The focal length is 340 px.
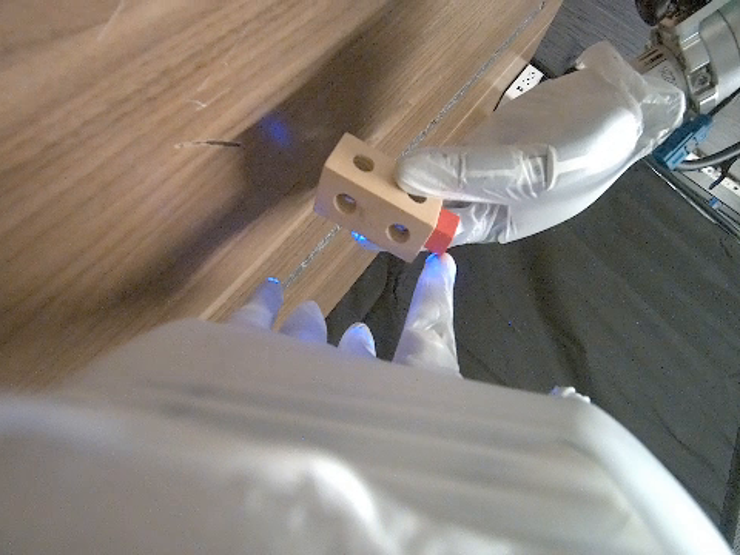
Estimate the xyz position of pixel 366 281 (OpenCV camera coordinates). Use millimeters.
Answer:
(-5, 7, 651)

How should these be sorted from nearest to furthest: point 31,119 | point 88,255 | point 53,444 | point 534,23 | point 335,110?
point 53,444 < point 31,119 < point 88,255 < point 335,110 < point 534,23

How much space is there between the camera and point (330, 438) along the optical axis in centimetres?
5.8

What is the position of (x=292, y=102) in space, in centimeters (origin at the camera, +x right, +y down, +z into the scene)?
(-4.4, -9.2, 20.1)

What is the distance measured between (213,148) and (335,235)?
0.749 ft

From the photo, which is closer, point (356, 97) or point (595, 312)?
point (356, 97)

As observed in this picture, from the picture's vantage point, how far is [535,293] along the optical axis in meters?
0.696

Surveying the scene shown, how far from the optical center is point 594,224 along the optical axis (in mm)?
783

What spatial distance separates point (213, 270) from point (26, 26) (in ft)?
0.493

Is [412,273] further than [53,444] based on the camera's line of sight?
Yes

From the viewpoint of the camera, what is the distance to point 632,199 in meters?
0.825

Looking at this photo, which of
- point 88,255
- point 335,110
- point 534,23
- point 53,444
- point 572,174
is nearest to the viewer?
point 53,444

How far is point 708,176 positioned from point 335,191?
210.7 centimetres

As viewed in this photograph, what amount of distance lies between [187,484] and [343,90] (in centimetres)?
23.4

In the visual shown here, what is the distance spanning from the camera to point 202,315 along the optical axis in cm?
25.6

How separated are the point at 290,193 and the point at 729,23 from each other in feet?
0.887

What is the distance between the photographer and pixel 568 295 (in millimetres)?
706

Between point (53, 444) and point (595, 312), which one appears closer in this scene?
point (53, 444)

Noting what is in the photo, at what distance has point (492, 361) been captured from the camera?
2.069 ft

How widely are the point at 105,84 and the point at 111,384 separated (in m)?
0.105

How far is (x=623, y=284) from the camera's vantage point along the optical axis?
736mm

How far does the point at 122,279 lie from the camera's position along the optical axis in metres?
0.173

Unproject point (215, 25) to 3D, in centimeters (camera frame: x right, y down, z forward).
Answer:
(-5.9, -8.9, 13.8)
